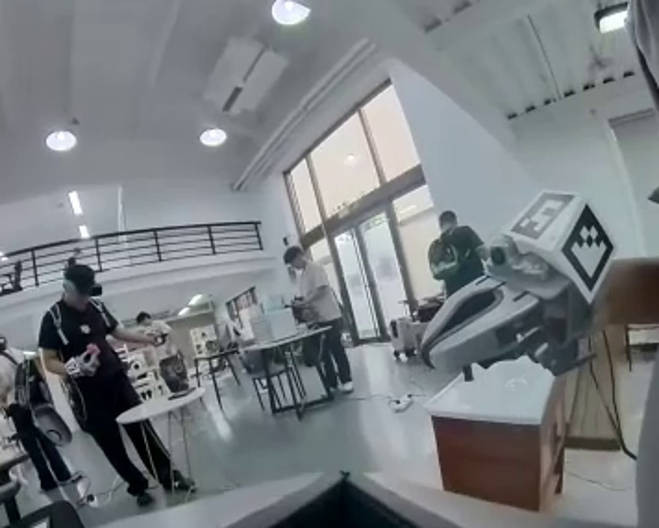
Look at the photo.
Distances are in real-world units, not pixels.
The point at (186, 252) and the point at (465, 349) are 6.81 m apart.
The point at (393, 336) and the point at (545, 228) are 3.83 m apart.
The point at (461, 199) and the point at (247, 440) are 3.79 m apart.
